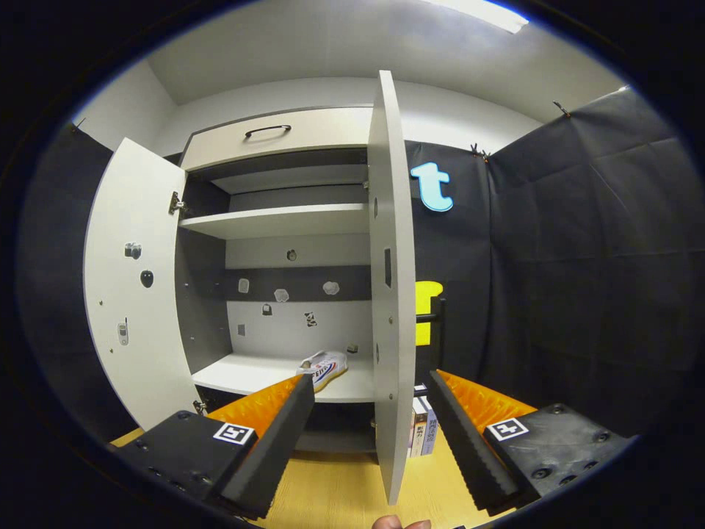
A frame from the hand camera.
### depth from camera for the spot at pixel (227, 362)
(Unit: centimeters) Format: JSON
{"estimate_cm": 60.6}

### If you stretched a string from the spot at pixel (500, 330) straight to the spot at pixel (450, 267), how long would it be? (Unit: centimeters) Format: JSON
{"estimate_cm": 45.4}

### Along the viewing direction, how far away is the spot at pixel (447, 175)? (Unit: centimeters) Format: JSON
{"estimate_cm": 107.5}

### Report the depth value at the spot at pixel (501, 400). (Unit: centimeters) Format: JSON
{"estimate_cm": 7.8}

